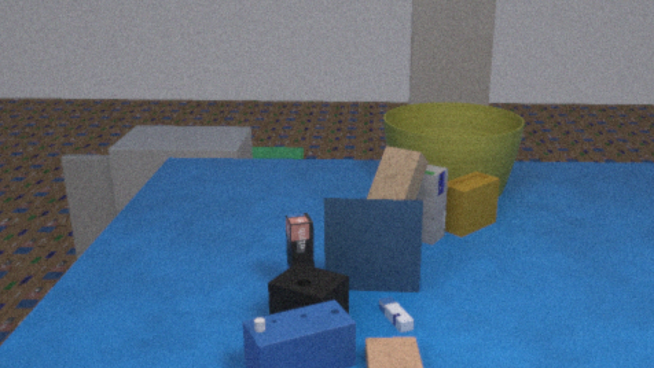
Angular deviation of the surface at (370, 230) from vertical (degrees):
0
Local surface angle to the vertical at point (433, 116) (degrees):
7
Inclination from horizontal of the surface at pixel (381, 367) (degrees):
0
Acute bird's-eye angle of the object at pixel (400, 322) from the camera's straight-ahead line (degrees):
21
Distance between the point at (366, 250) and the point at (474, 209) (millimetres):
224
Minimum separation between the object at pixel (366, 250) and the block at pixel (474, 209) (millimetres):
145
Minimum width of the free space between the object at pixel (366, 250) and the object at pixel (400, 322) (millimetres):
33
